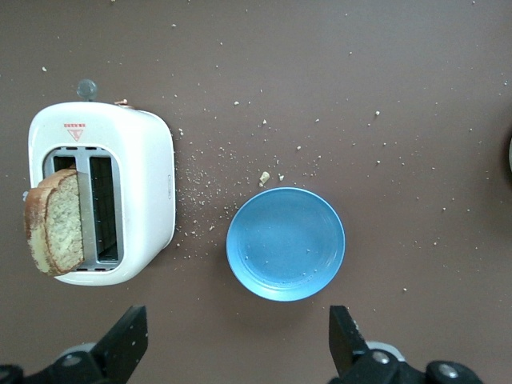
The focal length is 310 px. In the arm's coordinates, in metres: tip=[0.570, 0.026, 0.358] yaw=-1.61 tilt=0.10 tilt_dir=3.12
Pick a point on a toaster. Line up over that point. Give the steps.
Toaster: pixel (118, 146)
Where the gripper would land: (252, 192)
Error right in the picture ≈ -0.147 m
Error up in the picture ≈ 0.084 m
Picture right, in the arm's axes = (cos(yaw), sin(yaw)) = (cos(-1.61), sin(-1.61)) = (-0.039, -0.999)
Picture up, in the arm's axes = (-sin(yaw), cos(yaw)) = (0.999, -0.039)
Move = error right * picture right + error up * picture up = -0.147 * (-0.039, -0.999) + 0.084 * (0.999, -0.039) = (0.090, 0.144) m
Target = tip + move = (0.570, 0.026) + (0.090, 0.144) = (0.660, 0.170) m
Distance to move = sqrt(0.090^2 + 0.144^2) = 0.170 m
Lined up already (within 0.02 m)? 0.170 >= 0.02, so no
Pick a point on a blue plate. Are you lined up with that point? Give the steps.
Blue plate: pixel (285, 246)
Where the gripper would land: (252, 192)
Error right in the picture ≈ 0.056 m
Error up in the picture ≈ -0.095 m
Picture right, in the arm's axes = (cos(yaw), sin(yaw)) = (cos(-1.61), sin(-1.61)) = (-0.039, -0.999)
Picture up, in the arm's axes = (-sin(yaw), cos(yaw)) = (0.999, -0.039)
Move = error right * picture right + error up * picture up = 0.056 * (-0.039, -0.999) + (-0.095) * (0.999, -0.039) = (-0.097, -0.052) m
Target = tip + move = (0.570, 0.026) + (-0.097, -0.052) = (0.473, -0.026) m
Distance to move = sqrt((-0.097)^2 + (-0.052)^2) = 0.110 m
Lined up (within 0.02 m)? 0.110 >= 0.02, so no
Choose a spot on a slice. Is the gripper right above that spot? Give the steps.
Slice: pixel (52, 204)
Where the gripper would land: (252, 192)
Error right in the picture ≈ -0.196 m
Error up in the picture ≈ 0.028 m (measured in the arm's xy plane; from this camera angle, the point appears below the landing spot)
Picture right, in the arm's axes = (cos(yaw), sin(yaw)) = (cos(-1.61), sin(-1.61)) = (-0.039, -0.999)
Picture up, in the arm's axes = (-sin(yaw), cos(yaw)) = (0.999, -0.039)
Move = error right * picture right + error up * picture up = -0.196 * (-0.039, -0.999) + 0.028 * (0.999, -0.039) = (0.036, 0.195) m
Target = tip + move = (0.570, 0.026) + (0.036, 0.195) = (0.606, 0.221) m
Distance to move = sqrt(0.036^2 + 0.195^2) = 0.198 m
Lined up (within 0.02 m)? 0.198 >= 0.02, so no
